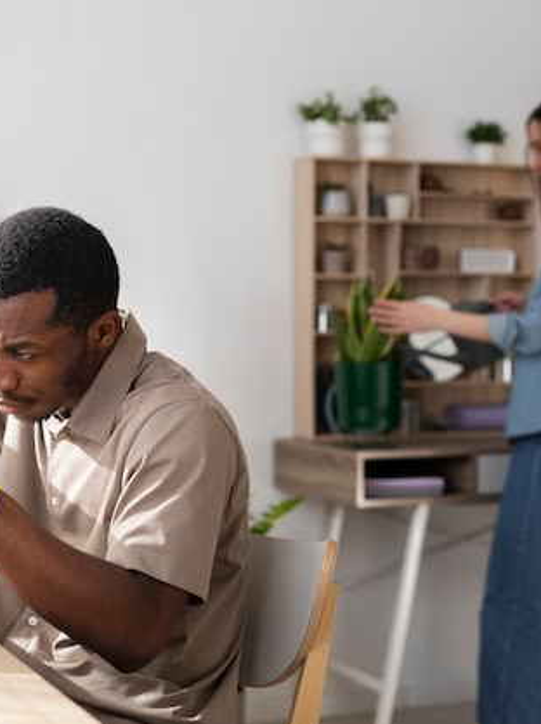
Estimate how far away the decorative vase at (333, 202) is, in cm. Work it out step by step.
Edges: (319, 202), (351, 202)
True size: about 8.4 cm
Size in pixels = 351 - 319 = 32 px
Focal length: about 1330 px
Distance = focal length * true size / size in pixels = 1330 * 8.4 / 32 = 349.1 cm
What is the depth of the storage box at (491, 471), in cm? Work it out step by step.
Edges: (493, 453), (493, 494)
True size: about 10.1 cm
Size in pixels = 494 - 453 = 41 px
Distance = focal length * true size / size in pixels = 1330 * 10.1 / 41 = 327.6 cm
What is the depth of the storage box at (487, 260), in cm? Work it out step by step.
Edges: (459, 260), (515, 261)
True size: about 16.1 cm
Size in pixels = sqrt((515 - 459)^2 + (261 - 260)^2) = 56 px
Distance = focal length * true size / size in pixels = 1330 * 16.1 / 56 = 382.4 cm
